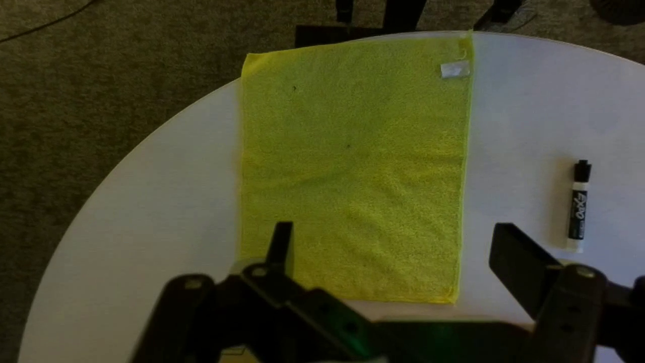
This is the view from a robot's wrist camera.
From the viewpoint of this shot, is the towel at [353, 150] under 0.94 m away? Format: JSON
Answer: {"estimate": true}
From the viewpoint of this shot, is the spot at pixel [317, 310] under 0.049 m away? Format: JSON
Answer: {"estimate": false}
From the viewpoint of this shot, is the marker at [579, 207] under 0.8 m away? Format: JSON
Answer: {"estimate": true}
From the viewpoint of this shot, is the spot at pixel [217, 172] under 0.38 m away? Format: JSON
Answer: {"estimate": false}
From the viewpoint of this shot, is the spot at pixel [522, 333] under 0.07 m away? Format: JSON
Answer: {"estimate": false}
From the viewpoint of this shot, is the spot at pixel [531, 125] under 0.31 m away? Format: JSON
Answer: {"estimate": false}
